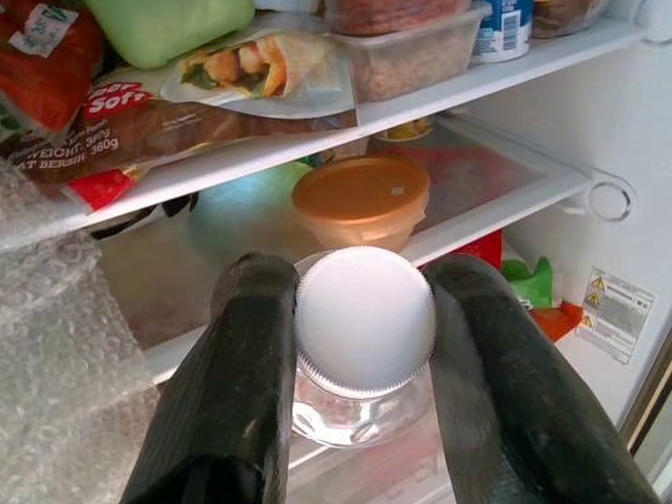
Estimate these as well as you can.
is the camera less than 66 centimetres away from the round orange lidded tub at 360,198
Yes.

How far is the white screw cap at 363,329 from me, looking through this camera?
9.0 centimetres.

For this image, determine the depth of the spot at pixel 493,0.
36.6 centimetres.

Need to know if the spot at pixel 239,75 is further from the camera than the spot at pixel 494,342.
Yes.

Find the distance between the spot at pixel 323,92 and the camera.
30.5 centimetres.

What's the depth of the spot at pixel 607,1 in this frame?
42.3 centimetres.

